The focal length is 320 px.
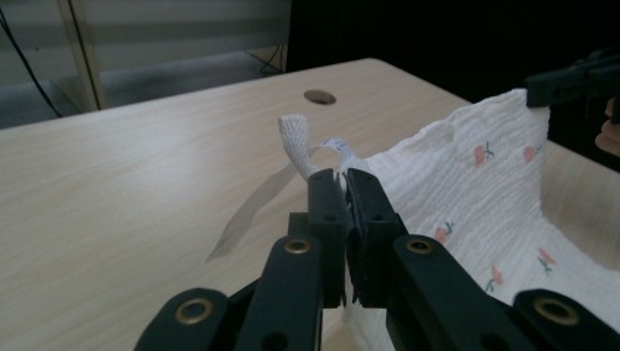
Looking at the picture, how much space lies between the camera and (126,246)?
22.8cm

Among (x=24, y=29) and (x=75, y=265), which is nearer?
(x=75, y=265)

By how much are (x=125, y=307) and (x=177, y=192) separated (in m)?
0.106

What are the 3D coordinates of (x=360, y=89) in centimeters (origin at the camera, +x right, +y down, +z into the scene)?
(8.2, -14.1, 52.0)

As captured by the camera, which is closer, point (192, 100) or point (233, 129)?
point (233, 129)

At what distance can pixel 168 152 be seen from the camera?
31.5 centimetres

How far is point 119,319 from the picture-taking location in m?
0.189

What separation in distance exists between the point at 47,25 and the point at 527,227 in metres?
1.426

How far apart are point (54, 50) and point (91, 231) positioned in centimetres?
123.1

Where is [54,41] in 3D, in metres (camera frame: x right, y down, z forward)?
(-0.881, -0.463, 1.086)

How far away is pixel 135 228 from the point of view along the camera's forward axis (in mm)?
240

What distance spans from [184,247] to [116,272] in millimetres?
46

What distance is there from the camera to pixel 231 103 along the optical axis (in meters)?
0.413

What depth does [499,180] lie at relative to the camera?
253 millimetres

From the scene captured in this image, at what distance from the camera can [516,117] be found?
0.844 feet

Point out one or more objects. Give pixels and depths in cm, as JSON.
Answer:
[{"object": "loop tag", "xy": [296, 138], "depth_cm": 12.7}]

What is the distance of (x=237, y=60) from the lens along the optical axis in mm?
2108

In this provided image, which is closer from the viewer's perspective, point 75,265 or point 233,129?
point 75,265
